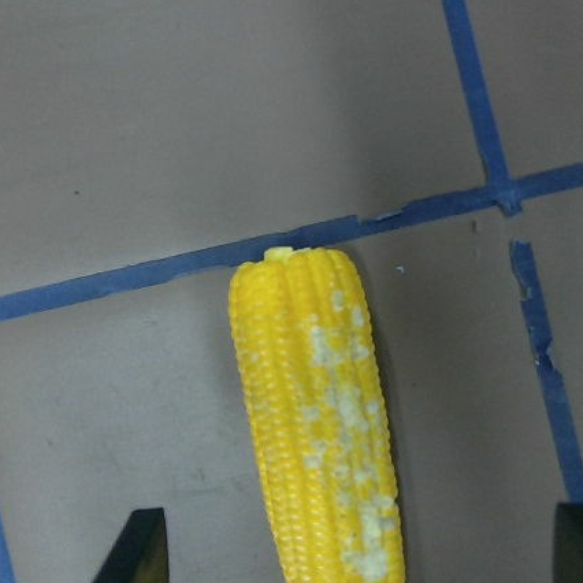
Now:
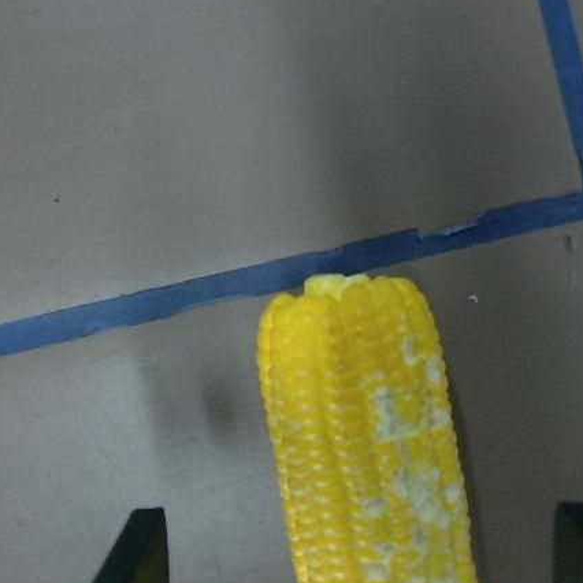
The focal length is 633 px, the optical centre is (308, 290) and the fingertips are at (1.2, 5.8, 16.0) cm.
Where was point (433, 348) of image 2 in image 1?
[357, 301]
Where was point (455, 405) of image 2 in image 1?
[379, 347]
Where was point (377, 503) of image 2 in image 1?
[313, 411]
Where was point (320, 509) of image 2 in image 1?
[273, 418]
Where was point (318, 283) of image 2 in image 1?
[272, 253]
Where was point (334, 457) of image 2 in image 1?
[282, 378]
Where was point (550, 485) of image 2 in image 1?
[462, 414]
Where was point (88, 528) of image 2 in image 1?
[102, 446]
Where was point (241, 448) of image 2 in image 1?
[220, 383]
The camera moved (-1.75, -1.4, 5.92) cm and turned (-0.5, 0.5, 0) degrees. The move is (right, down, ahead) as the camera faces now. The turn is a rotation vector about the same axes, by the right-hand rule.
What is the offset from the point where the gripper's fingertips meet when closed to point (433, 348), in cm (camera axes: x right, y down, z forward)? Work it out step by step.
Match in image 1: (357, 301)
Lens distortion: small
Without the rotation = (357, 301) rotated by (0.5, -0.5, 0) degrees = (351, 295)
Shift in x = 351 − 433 = -82 px
Pixels from centre = 351 − 308 = 43 px
Depth = (focal length × move right − pixels from centre × move ahead) ÷ shift = (633 × (-1.75) − 43 × 5.92) ÷ (-82) = (-1107.75 − 254.56) ÷ (-82) = -1362.31 ÷ (-82) = 16.6 cm
Right of the camera = (x − centre x) × depth ÷ focal length = (433 − 308) × 16.6 ÷ 633 = 3.3 cm
Down from the camera = (y − centre y) × depth ÷ focal length = (348 − 290) × 16.6 ÷ 633 = 1.5 cm
Offset = (right, down, depth) − fingertips = (3.3, 1.5, 16.6) − (1.2, 5.8, 16.0) = (2.1, -4.3, 0.6) cm
Between the fingers? no
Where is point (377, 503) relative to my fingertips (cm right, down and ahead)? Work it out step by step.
Match in image 1: (313, 411)
Lens distortion: small
Without the rotation = (313, 411) rotated by (0.5, -0.5, 0) degrees = (307, 405)
Shift in y = 405 − 503 = -98 px
Pixels from centre = 405 − 290 = 115 px
Depth = (focal length × move down − pixels from centre × move ahead) ÷ shift = (633 × (-1.4) − 115 × 5.92) ÷ (-98) = (-886.2 − 680.8) ÷ (-98) = -1567 ÷ (-98) = 16.0 cm
Right of the camera = (x − centre x) × depth ÷ focal length = (377 − 308) × 16.0 ÷ 633 = 1.7 cm
Down from the camera = (y − centre y) × depth ÷ focal length = (503 − 290) × 16.0 ÷ 633 = 5.4 cm
Offset = (right, down, depth) − fingertips = (1.7, 5.4, 16.0) − (1.2, 5.8, 16.0) = (0.5, -0.4, 0.0) cm
Between the fingers? yes
